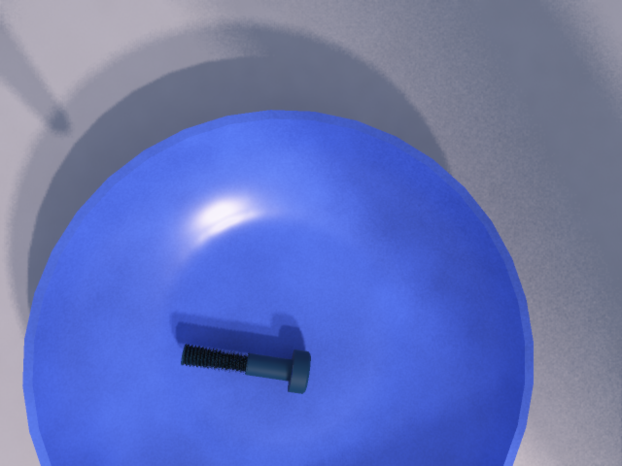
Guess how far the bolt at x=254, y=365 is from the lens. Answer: 196 mm
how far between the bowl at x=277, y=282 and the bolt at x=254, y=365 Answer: 32 mm
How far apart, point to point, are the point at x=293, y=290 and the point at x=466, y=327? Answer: 65 mm
